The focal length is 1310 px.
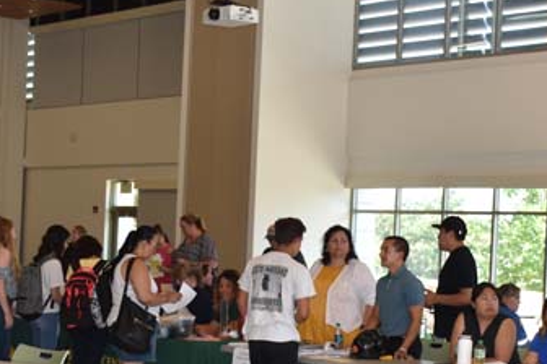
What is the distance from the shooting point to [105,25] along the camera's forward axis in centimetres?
1873

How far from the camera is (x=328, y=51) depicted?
14774 mm

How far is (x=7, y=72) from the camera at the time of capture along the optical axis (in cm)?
2033

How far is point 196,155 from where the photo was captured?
14836mm

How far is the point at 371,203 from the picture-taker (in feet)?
48.8

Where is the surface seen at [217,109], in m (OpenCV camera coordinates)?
(-0.63, -0.81, 14.62)

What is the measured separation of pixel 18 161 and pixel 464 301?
12.2 metres

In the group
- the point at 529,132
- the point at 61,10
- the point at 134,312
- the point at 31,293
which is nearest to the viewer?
the point at 134,312

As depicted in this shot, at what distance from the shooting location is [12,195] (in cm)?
2006

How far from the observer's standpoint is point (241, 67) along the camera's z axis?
14.3 meters

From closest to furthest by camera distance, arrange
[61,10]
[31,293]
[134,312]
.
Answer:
[134,312] → [31,293] → [61,10]

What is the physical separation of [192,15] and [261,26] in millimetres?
1068

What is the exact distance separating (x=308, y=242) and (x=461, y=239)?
552 centimetres

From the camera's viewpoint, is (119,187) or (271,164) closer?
(271,164)

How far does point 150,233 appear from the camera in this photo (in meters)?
8.63

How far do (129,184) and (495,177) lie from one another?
6.14m

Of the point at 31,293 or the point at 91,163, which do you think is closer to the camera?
the point at 31,293

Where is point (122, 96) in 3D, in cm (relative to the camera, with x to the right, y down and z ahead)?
(-210, -119, 1823)

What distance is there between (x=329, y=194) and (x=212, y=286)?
4.15 m

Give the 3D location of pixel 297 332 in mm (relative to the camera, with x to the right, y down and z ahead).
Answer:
(147, 934, 8075)

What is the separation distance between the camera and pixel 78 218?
18.7 metres

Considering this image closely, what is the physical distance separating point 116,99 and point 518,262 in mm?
6954

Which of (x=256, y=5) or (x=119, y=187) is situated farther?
(x=119, y=187)
